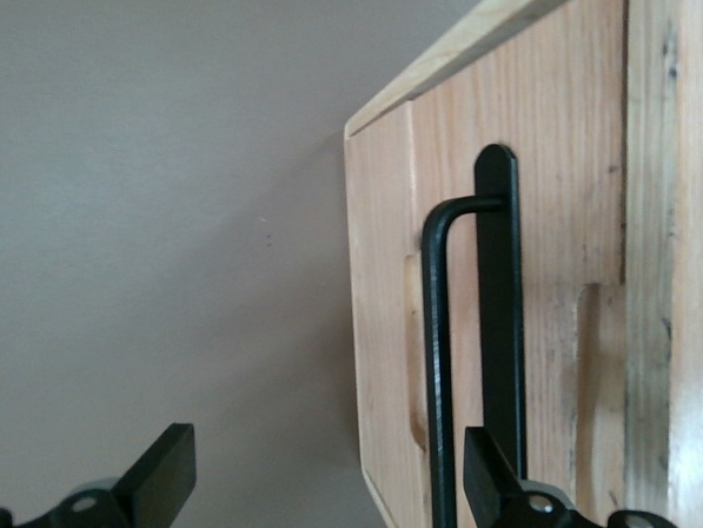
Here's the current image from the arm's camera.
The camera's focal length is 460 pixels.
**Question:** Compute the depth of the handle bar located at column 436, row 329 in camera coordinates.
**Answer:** 170 mm

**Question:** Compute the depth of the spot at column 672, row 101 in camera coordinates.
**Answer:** 106 mm

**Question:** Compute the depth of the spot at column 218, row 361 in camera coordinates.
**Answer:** 408 mm

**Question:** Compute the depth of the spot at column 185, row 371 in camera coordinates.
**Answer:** 402 mm

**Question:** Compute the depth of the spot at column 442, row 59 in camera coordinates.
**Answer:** 209 mm

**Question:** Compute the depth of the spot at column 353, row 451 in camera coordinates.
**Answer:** 453 mm

